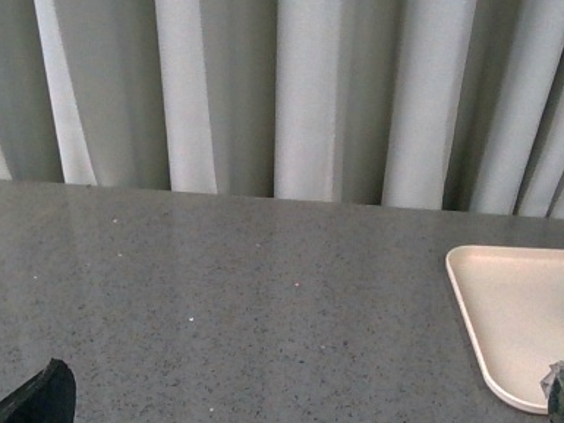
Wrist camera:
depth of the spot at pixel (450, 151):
68.4 centimetres
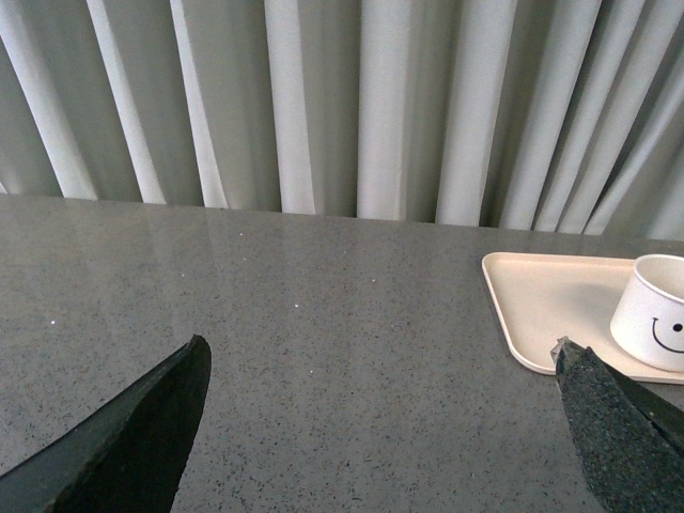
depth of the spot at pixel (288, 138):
64.6 centimetres
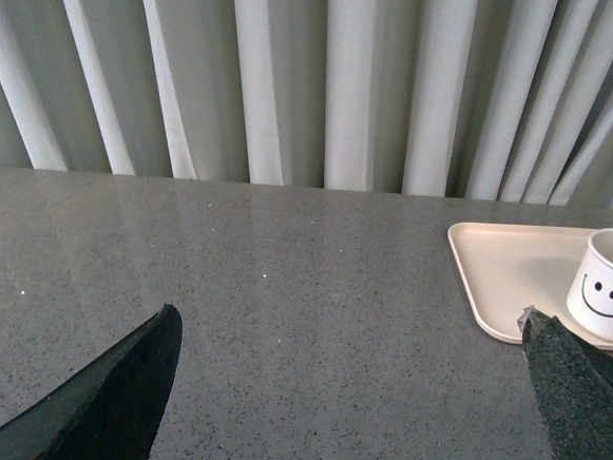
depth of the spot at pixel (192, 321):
43.7 centimetres
